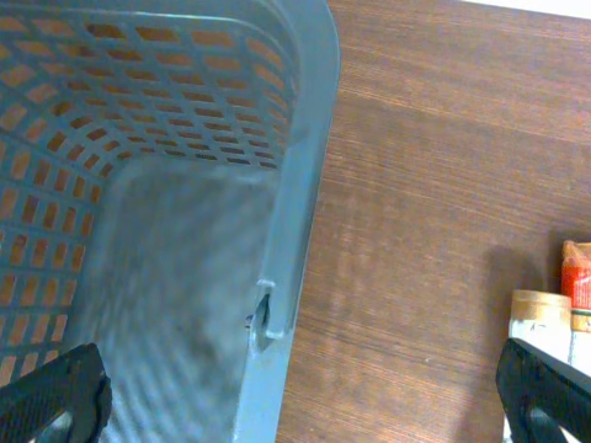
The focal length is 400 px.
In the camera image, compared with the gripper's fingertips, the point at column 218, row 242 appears higher.
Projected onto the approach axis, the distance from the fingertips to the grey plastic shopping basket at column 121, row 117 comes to 28.8 cm.
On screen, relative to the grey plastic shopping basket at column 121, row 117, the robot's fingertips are lower.
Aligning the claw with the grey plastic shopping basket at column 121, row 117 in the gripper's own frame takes 16.3 cm to the left and 0.0 cm up.
